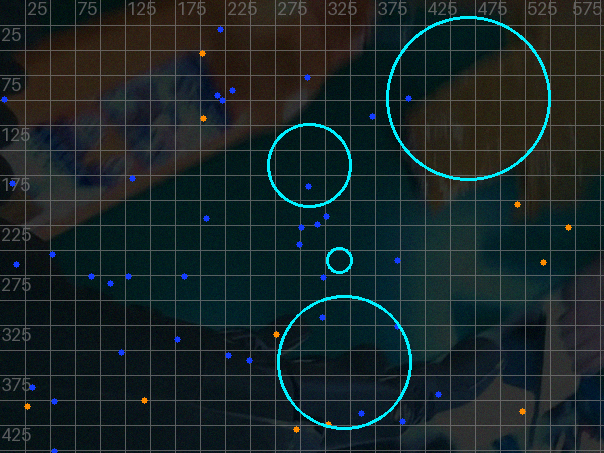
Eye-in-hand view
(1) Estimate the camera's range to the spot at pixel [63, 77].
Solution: 21.9 cm
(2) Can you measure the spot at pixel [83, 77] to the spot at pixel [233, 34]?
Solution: 6.3 cm
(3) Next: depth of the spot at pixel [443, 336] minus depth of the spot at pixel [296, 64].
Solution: 39.5 cm
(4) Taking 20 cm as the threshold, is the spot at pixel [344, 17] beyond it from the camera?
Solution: yes
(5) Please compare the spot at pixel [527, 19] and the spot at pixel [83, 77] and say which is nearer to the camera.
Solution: the spot at pixel [83, 77]
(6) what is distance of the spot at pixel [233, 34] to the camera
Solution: 23.0 cm
